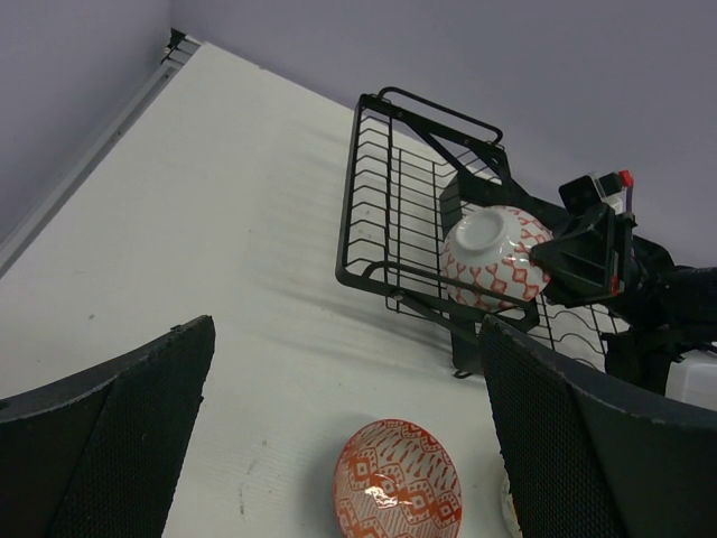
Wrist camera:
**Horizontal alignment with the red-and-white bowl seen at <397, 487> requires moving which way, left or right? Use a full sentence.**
From the hand's current position, the red-and-white bowl seen at <397, 487> is to the right.

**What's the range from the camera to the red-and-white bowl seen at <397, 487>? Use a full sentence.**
The depth at the red-and-white bowl seen at <397, 487> is 37.3 cm.

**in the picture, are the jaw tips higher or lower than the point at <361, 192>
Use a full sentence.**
In the picture, the jaw tips appear lower than the point at <361, 192>.

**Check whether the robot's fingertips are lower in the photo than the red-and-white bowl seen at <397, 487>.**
No.

